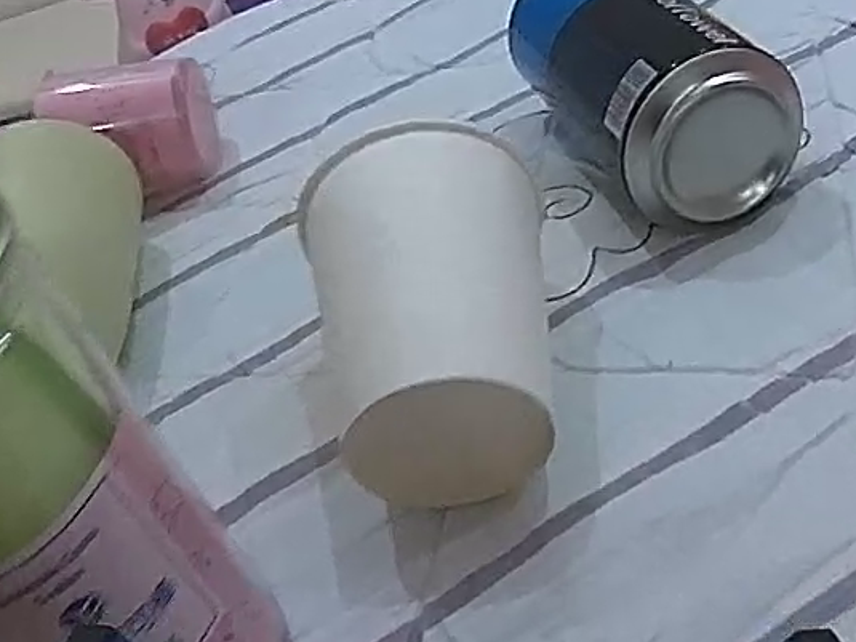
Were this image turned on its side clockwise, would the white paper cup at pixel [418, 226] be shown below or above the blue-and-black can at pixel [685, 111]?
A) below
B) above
B)
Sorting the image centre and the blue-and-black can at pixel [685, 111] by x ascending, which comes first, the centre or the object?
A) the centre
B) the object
A)
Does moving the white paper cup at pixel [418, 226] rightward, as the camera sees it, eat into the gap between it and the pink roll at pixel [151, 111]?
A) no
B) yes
A)
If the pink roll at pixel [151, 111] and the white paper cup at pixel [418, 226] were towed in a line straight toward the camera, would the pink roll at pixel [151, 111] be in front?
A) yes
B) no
B)
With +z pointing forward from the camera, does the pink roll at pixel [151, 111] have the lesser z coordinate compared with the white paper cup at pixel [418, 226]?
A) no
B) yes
A)
